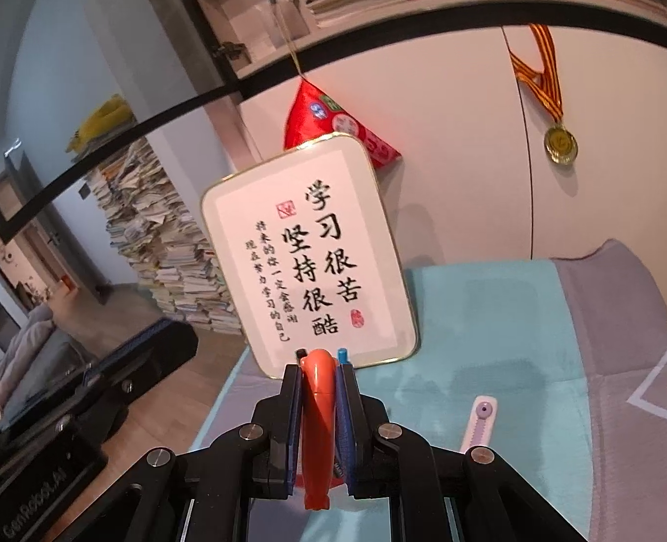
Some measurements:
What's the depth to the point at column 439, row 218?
0.557 meters
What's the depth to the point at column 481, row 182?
0.476 meters
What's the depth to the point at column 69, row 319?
2.576 meters
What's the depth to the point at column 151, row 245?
1.129 meters
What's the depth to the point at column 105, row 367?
0.087 meters
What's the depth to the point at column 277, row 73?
0.488 meters
